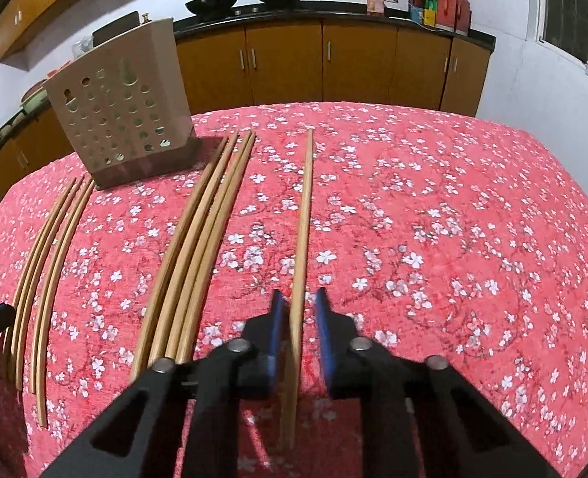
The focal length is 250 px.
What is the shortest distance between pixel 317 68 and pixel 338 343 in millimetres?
1351

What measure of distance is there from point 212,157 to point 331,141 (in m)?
0.12

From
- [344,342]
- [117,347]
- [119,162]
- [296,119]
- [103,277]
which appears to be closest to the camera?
[344,342]

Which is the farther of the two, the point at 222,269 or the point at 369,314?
the point at 222,269

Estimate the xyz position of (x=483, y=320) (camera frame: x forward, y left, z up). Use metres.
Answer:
(0.111, -0.112, -0.049)

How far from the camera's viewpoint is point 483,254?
140 millimetres

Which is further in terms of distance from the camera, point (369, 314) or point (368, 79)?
point (368, 79)

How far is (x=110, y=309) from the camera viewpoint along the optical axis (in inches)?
4.99

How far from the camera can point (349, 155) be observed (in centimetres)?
21.7

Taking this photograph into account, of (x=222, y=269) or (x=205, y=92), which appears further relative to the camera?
(x=205, y=92)

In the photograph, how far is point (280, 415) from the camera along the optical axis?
94mm

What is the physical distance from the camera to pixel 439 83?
3.676 ft

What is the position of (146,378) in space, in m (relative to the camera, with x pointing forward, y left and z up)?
(0.055, 0.043, -0.041)

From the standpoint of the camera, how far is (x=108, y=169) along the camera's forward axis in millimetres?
198

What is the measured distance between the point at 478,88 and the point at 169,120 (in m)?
1.89

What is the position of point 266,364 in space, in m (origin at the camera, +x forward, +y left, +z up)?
(0.068, 0.008, -0.038)

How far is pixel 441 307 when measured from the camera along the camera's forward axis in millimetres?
121

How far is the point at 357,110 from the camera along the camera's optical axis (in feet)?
0.94

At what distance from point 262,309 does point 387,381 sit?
0.08m

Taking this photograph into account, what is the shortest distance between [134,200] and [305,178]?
0.16 meters

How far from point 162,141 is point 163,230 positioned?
8.9 cm

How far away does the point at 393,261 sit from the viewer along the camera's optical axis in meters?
0.14

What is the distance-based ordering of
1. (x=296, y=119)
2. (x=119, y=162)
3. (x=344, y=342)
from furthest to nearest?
1. (x=296, y=119)
2. (x=119, y=162)
3. (x=344, y=342)
